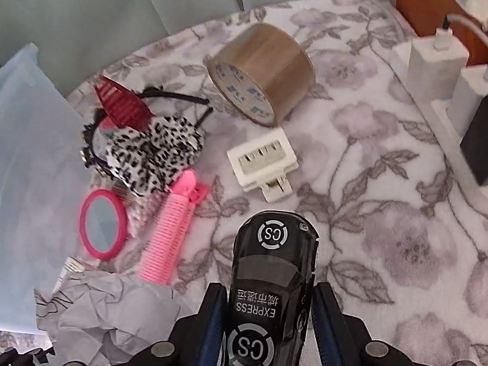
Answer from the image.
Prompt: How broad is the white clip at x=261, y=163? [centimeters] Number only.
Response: 5.0

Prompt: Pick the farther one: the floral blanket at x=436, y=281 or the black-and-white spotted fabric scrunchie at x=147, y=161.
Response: black-and-white spotted fabric scrunchie

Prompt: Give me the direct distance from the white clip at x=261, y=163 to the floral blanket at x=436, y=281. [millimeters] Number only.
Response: 163

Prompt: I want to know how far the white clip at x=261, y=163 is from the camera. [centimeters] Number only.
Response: 24.4

